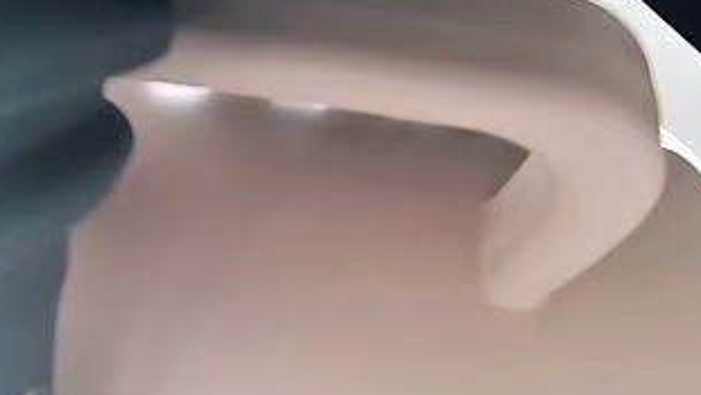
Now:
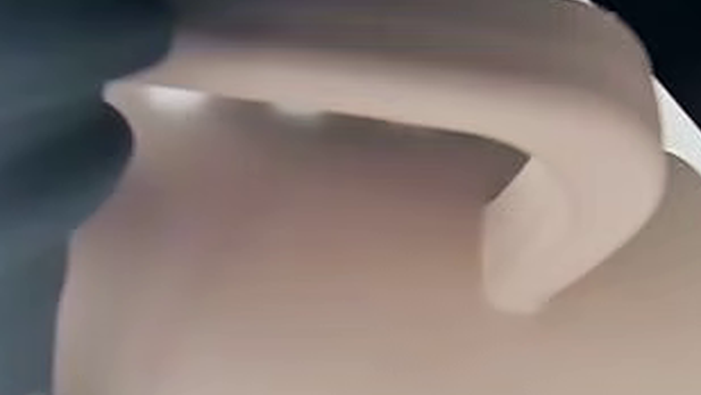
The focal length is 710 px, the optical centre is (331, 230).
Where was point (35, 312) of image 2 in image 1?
on the gripper
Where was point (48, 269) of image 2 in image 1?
on the gripper
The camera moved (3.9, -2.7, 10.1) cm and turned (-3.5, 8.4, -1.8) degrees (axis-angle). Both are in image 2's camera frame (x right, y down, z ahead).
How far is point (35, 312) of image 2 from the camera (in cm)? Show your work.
Same point in image 1: it moves with the camera, so can't triangulate
Estimated depth: about 6.6 cm
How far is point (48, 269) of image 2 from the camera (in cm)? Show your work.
Same point in image 1: it moves with the camera, so can't triangulate
Estimated depth: about 6.5 cm
